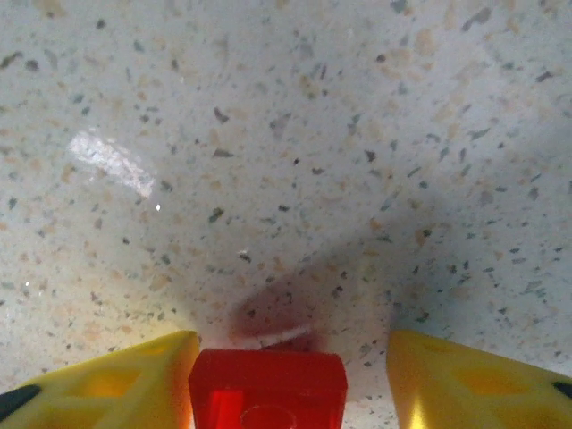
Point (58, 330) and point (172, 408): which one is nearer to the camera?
Point (172, 408).
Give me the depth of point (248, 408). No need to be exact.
74 millimetres.
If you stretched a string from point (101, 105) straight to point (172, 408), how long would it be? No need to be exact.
64 millimetres.
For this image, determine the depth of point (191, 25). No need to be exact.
62 millimetres.
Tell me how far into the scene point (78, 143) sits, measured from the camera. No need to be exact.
72 millimetres.
